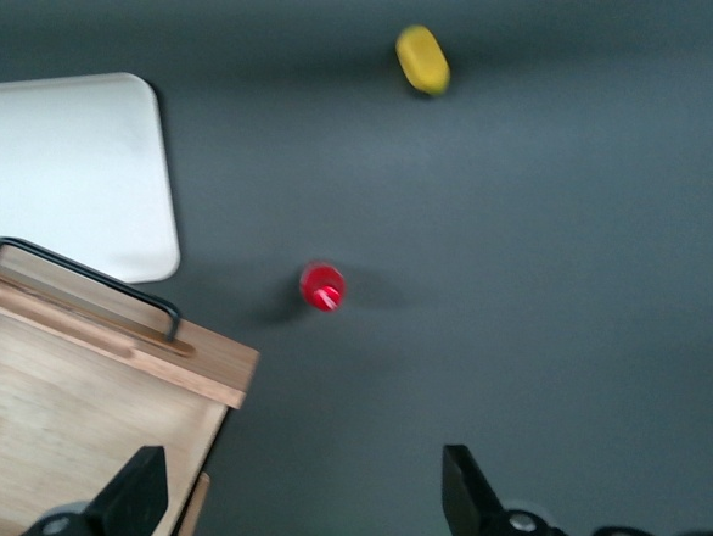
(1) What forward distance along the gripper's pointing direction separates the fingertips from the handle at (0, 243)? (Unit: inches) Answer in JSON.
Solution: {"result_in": 9.5}
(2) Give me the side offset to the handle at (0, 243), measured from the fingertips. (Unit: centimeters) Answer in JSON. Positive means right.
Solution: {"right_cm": -26.7}
